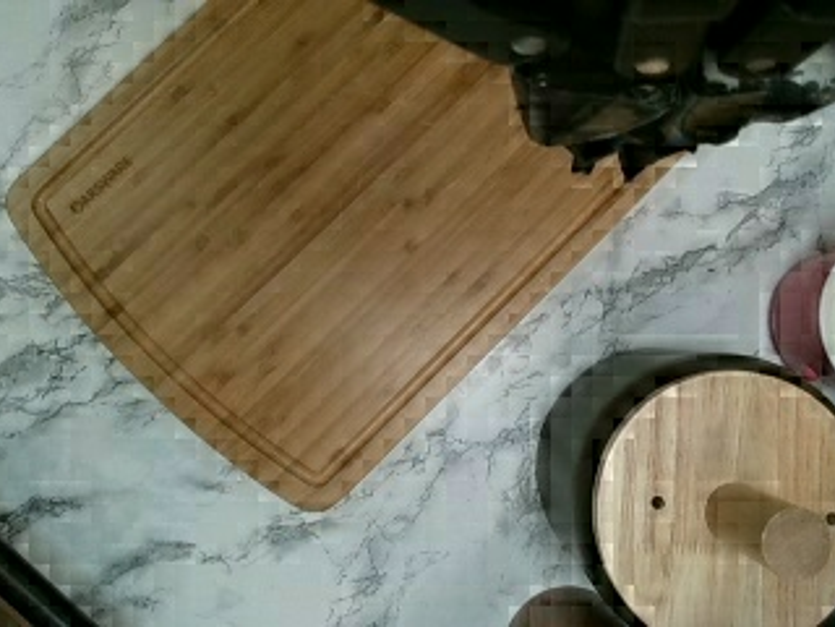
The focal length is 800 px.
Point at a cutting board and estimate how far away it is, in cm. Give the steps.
Pixel: (301, 218)
Opposite edges: (162, 44), (478, 356)
Size in pixels = √((478 - 162)² + (356 - 44)²) = 444 px
Actual size ≈ 29.4 cm
Depth = focal length × actual size / size in pixels = 800 × 29.4 / 444 = 53.0 cm
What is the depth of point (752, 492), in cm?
38.4
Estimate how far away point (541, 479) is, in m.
0.537
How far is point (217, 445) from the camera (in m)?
0.528
